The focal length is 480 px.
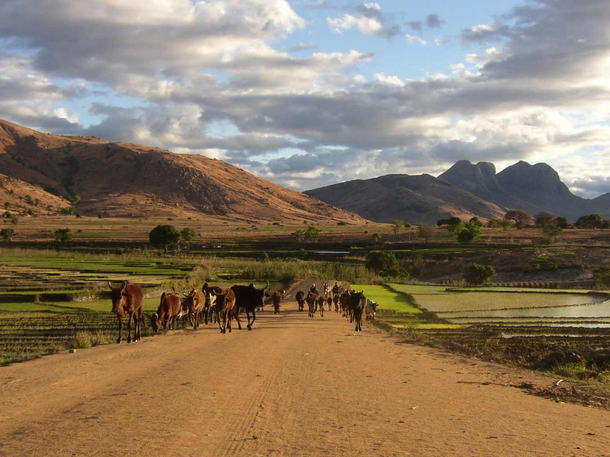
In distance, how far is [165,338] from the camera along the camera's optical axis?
16.5 meters

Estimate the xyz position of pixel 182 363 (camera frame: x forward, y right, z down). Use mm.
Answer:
(11429, -2962, 3256)

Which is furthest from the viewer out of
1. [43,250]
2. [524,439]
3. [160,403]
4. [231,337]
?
[43,250]

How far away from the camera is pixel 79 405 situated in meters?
7.64

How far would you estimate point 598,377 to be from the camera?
11593mm

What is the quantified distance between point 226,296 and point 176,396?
33.0 feet

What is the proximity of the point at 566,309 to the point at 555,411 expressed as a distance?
96.0 ft

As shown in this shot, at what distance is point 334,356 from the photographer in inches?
516

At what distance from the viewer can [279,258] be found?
71.3 meters

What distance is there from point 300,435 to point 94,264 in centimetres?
5733

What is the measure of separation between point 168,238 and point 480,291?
158 ft

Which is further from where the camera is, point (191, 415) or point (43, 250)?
point (43, 250)

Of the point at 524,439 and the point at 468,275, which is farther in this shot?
the point at 468,275

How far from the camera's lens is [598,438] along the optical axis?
6.46m

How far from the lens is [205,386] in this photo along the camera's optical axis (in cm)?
889

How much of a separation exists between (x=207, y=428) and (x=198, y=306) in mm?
14191

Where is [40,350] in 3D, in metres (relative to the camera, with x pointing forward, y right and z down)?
(14.13, -7.98, 3.69)

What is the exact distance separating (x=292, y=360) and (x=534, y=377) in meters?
5.71

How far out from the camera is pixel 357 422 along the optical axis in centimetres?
701

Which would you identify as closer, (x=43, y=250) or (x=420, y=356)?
(x=420, y=356)

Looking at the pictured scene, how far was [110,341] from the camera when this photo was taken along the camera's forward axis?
1584cm

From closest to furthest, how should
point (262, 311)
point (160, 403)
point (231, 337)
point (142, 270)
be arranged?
point (160, 403), point (231, 337), point (262, 311), point (142, 270)

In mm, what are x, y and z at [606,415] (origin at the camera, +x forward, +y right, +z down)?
(7842, 4855, 3023)
